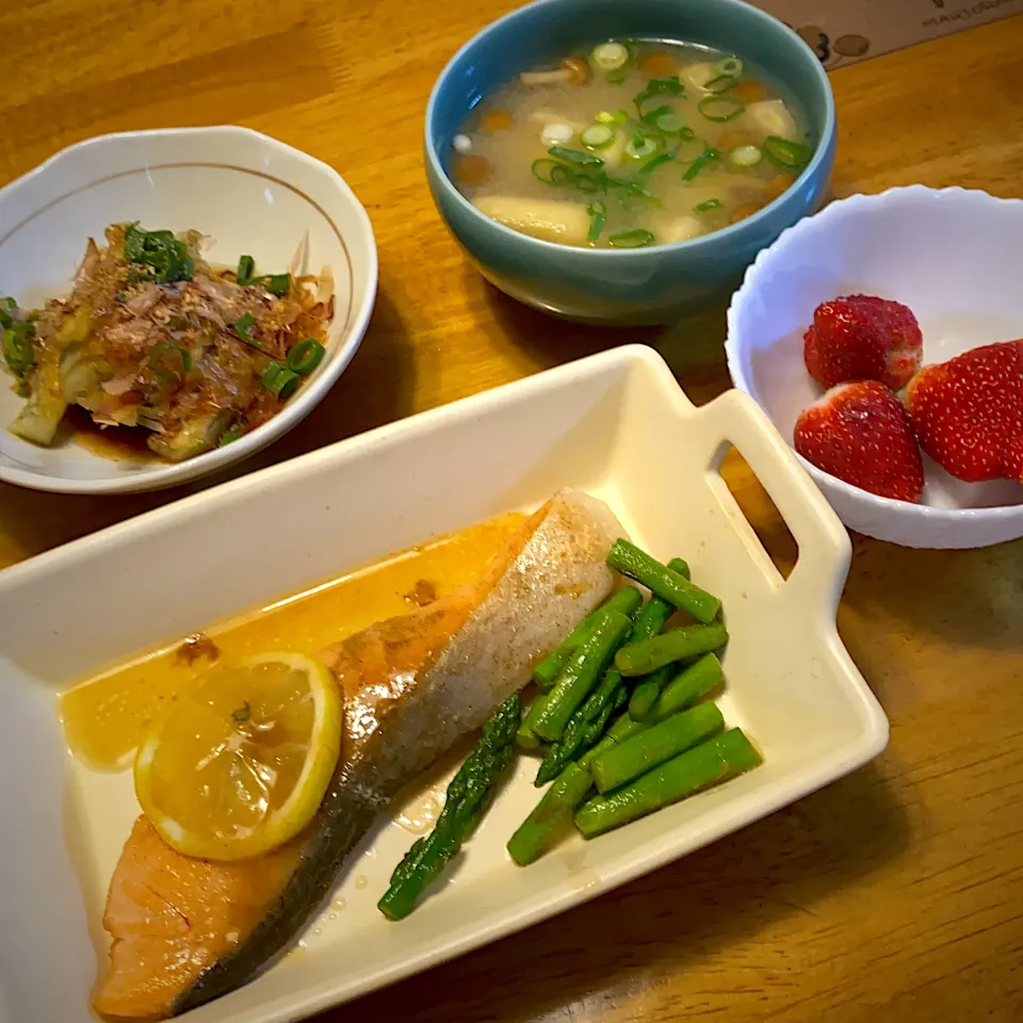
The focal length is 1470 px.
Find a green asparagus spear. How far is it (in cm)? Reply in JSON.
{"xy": [456, 812], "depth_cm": 35.1}
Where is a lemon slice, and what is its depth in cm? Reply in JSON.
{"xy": [242, 758], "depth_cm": 35.3}
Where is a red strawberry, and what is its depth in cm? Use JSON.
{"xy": [862, 440], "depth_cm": 36.7}
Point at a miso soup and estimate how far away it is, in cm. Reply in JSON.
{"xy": [630, 145], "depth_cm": 43.3}
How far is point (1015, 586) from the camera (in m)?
0.383
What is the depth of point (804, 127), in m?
0.424
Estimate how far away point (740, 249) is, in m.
0.384
